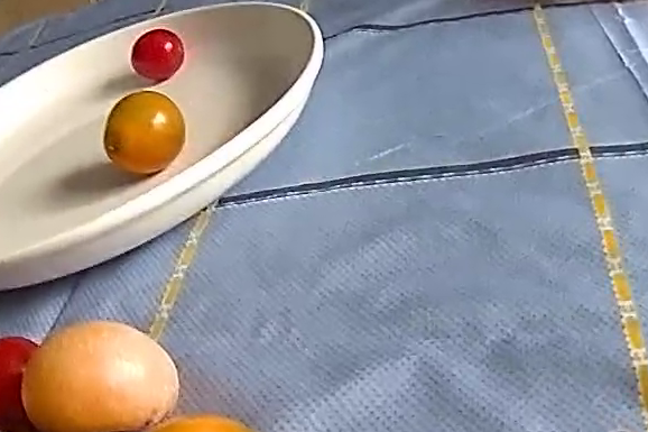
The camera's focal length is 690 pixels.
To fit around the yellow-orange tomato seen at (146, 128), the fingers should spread 3.7 cm.
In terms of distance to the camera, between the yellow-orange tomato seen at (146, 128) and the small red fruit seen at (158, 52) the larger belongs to the small red fruit.
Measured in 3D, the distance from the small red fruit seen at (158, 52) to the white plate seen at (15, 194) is 12.2 cm.
